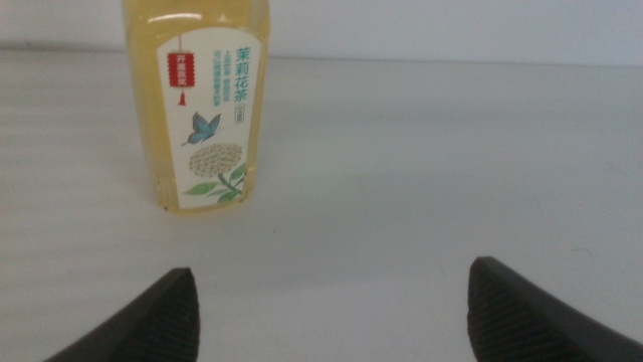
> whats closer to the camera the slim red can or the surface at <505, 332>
Slim red can not visible
> Who's farther from the camera here, the tea bottle or the surface at <325, 272>?
The surface at <325, 272>
